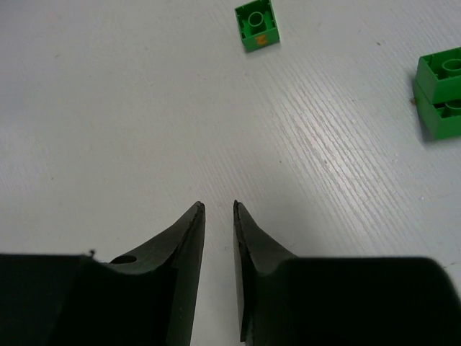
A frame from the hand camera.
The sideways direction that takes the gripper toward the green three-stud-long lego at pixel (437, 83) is right.
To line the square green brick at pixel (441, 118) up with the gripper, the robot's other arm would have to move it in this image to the left.
